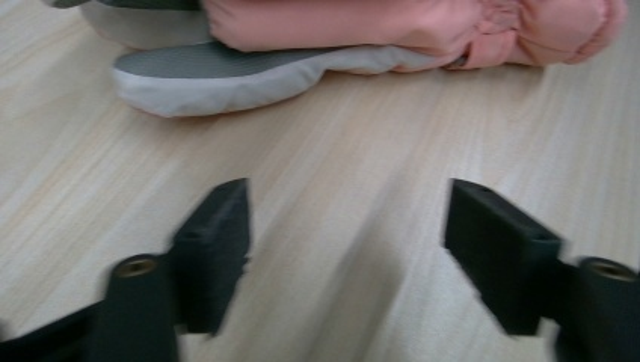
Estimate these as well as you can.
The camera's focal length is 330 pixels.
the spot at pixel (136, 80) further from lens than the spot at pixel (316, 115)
no
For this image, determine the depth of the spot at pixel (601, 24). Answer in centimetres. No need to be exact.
13
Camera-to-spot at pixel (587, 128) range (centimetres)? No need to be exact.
16
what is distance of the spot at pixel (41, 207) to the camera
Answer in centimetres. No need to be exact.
12
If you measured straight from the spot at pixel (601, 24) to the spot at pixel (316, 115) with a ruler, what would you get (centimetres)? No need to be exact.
12
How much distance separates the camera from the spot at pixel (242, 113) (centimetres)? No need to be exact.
14
